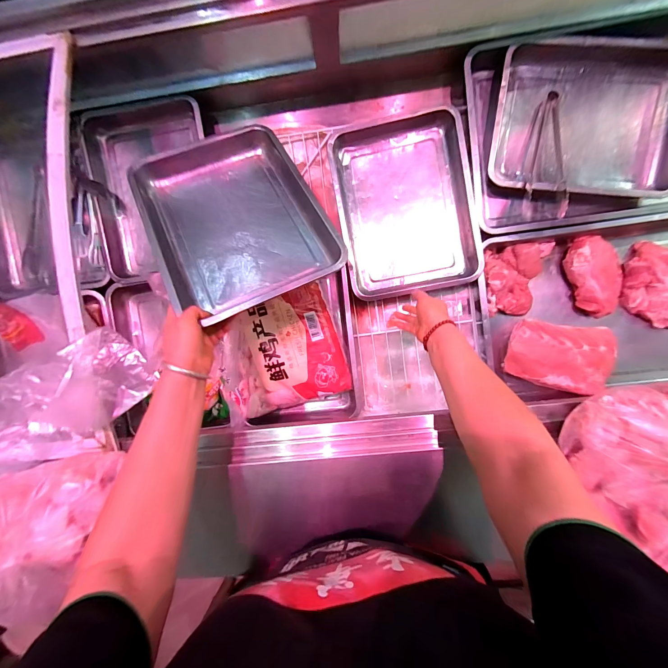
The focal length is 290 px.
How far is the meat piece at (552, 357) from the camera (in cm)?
64.5
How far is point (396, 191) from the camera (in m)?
0.625
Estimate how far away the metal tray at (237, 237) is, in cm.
53.4
